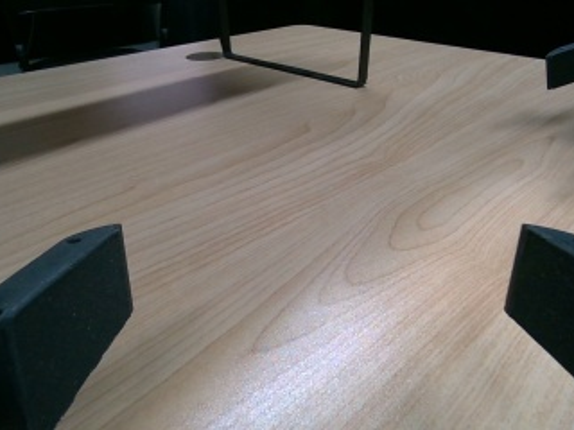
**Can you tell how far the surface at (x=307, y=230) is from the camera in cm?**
Roughly 25.9 cm.

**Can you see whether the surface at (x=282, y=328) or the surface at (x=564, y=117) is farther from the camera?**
The surface at (x=564, y=117).

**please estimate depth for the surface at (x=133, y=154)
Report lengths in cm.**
Roughly 35.7 cm.

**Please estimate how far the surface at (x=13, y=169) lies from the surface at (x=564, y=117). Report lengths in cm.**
Roughly 57.1 cm.

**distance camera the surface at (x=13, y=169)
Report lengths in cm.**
Roughly 33.3 cm.

